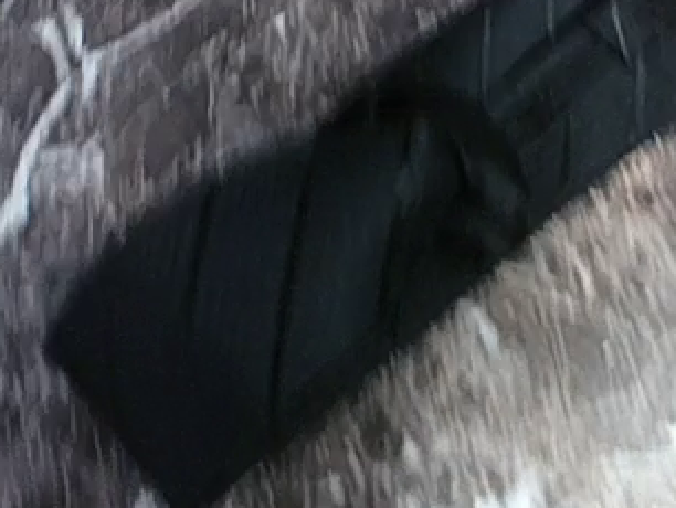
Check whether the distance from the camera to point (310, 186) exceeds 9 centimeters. Yes
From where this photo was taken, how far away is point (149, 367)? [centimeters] 19.3
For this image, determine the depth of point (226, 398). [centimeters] 19.1
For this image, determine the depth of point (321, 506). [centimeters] 18.5
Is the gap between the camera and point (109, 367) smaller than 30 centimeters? Yes
